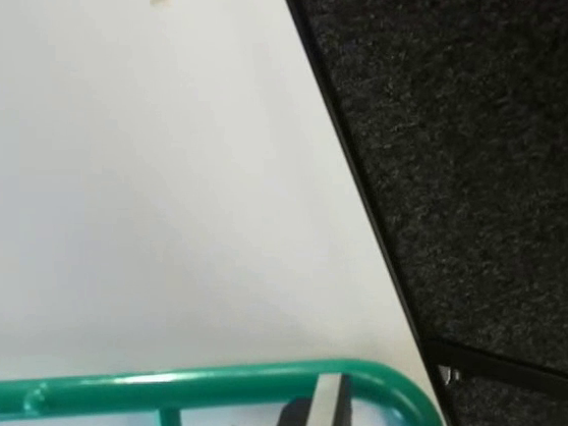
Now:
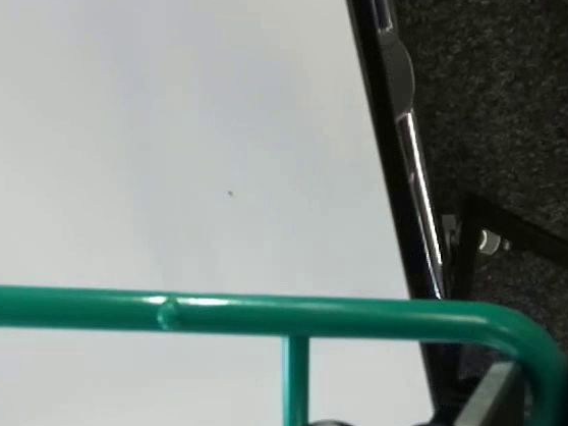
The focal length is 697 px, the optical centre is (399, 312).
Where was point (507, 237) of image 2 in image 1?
[456, 367]
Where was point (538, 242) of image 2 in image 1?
[484, 364]
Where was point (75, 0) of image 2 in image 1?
[5, 229]
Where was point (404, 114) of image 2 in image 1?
hidden
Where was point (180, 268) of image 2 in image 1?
out of view
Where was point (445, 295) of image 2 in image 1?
out of view
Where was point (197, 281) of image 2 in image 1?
out of view
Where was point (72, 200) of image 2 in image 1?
out of view
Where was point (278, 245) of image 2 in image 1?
out of view
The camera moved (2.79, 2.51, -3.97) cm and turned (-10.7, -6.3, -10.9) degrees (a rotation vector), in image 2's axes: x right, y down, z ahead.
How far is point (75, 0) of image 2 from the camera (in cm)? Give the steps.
Match in image 1: (5, 229)
Lens distortion: small
With the camera's turn undone = (5, 229) rotated by (10.7, 6.3, 10.9) degrees = (118, 34)
Shift in x = 118 - 75 = 43 px
Pixels from centre = 118 - 399 = -281 px
Depth = (focal length × move right - pixels from centre × move ahead) / shift = (697 × 2.79 - (-281) × (-3.97)) / 43 = (1944.63 - 1115.57) / 43 = 829.06 / 43 = 19.3 cm
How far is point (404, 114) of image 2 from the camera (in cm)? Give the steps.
Match in image 1: hidden, so can't triangulate
Depth by eye ≈ 75.5 cm
